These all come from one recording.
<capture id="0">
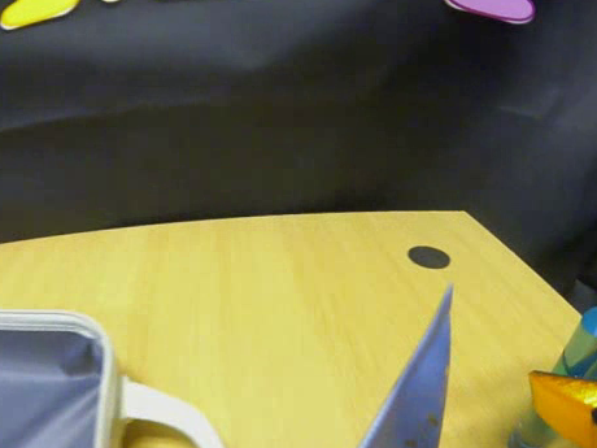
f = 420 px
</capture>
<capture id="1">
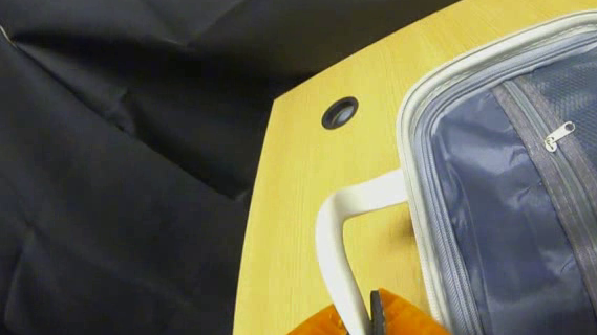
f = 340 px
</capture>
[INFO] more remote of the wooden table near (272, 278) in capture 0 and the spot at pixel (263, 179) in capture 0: The spot at pixel (263, 179) in capture 0.
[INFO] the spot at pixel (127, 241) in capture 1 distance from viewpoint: 52.7 cm.
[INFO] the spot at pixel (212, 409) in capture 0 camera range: 26.1 cm.
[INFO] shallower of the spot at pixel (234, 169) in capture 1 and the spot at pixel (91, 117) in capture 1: The spot at pixel (91, 117) in capture 1.
